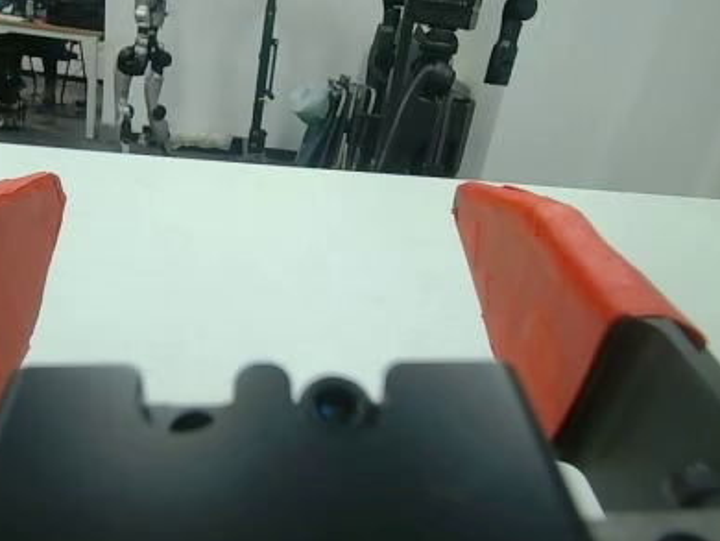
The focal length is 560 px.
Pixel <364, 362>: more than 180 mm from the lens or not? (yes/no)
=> Yes.
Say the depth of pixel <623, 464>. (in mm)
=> 88 mm.
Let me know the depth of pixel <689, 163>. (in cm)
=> 265.7 cm.
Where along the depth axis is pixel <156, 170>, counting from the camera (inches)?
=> 21.8 in.
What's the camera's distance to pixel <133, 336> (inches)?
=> 10.4 in.
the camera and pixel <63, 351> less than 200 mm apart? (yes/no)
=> No.
